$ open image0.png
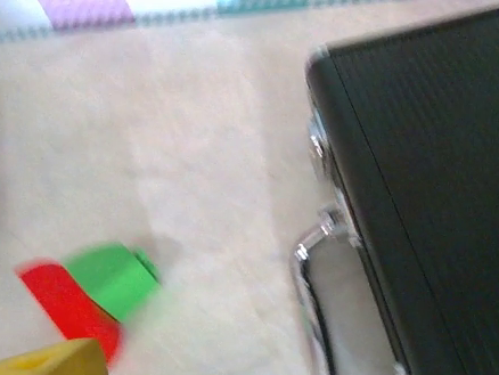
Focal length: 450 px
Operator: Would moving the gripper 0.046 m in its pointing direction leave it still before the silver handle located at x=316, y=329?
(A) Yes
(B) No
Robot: A
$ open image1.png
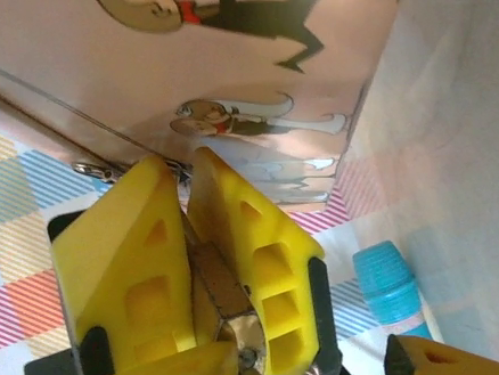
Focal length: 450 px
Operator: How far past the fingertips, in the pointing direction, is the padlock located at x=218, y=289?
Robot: 0.008 m
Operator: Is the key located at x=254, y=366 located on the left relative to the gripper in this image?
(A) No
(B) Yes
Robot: B
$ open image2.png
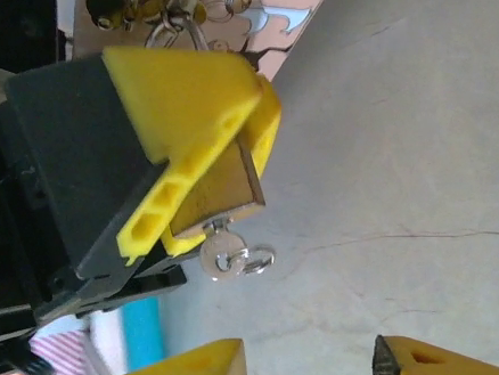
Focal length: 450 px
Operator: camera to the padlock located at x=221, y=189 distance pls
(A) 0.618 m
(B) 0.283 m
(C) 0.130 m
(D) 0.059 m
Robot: C
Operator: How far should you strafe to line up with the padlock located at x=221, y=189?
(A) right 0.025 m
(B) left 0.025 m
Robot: B
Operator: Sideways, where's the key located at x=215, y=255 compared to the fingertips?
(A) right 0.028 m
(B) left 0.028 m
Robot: B
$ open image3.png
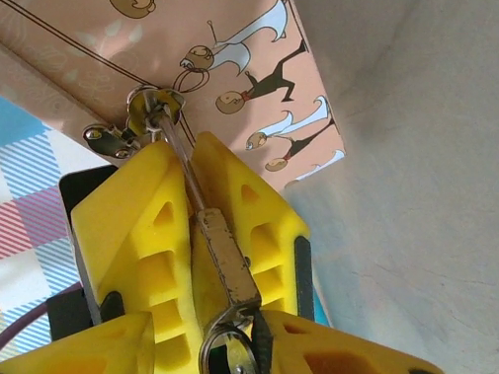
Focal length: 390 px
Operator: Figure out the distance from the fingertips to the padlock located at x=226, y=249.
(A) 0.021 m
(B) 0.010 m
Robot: A
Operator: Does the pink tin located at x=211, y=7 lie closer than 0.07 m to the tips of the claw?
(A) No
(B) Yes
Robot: A
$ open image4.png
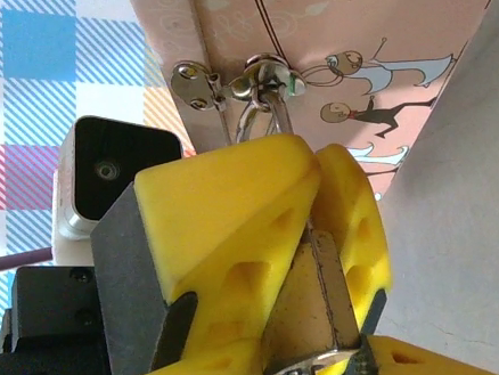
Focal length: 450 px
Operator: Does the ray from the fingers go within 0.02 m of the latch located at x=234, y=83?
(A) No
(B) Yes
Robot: A
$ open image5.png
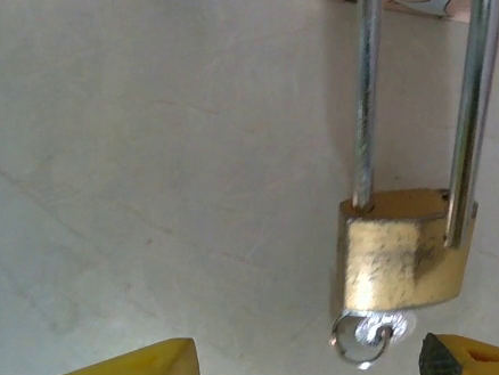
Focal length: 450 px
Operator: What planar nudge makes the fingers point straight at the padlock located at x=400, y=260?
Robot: Right 0.019 m, then up 0.017 m
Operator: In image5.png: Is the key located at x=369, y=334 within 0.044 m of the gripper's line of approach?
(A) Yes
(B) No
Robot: A
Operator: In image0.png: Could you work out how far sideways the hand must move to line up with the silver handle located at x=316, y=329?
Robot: Right 0.004 m
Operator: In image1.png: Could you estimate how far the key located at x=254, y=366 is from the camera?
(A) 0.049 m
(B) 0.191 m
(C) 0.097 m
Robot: C
